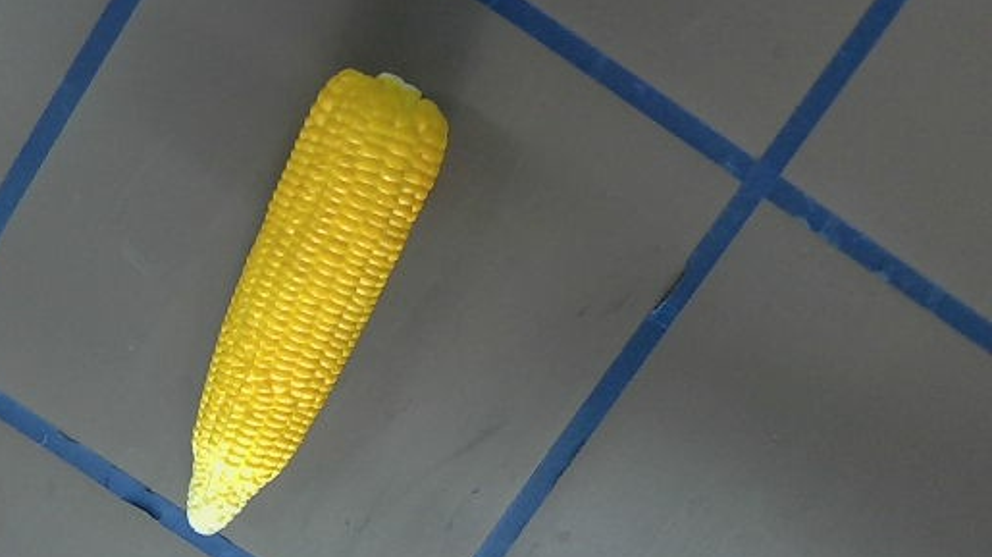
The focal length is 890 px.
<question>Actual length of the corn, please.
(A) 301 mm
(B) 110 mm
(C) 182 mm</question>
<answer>C</answer>
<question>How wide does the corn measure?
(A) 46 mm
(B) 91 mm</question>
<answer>A</answer>
